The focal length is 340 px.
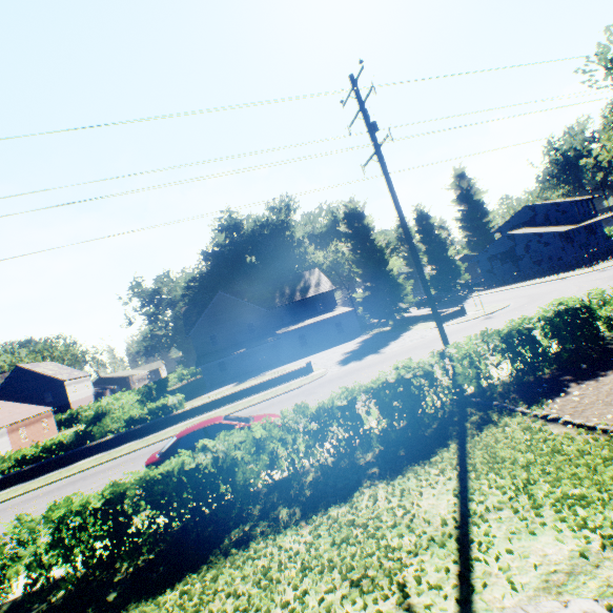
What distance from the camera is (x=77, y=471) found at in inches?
725

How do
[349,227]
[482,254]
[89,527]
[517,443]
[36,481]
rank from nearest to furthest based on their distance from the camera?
1. [517,443]
2. [89,527]
3. [36,481]
4. [349,227]
5. [482,254]

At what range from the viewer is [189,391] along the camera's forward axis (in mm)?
43364

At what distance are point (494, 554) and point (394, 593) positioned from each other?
153 centimetres

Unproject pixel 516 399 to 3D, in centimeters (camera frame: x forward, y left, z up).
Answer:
(964, -595, -262)

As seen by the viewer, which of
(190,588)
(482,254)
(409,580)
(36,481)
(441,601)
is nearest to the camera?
(441,601)

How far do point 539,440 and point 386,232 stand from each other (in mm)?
75910

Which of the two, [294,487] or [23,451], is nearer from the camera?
[294,487]

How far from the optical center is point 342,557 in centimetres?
566

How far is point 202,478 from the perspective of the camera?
809 cm

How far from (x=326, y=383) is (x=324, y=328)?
21.7 m

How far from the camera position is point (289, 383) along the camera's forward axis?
2416 centimetres

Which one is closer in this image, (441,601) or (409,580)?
(441,601)

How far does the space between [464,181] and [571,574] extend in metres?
82.5

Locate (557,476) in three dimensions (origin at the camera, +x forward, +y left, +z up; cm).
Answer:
(594, -436, -296)

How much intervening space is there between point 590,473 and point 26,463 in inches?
1117

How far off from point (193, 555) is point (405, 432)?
6.08m

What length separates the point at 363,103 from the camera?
11.9 metres

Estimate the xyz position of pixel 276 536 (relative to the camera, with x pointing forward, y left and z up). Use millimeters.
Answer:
(6869, 621, -4658)

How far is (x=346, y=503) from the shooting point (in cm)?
732

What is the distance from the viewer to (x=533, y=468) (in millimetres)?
6445

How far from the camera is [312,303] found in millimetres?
47168

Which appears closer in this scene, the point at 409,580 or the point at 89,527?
the point at 409,580
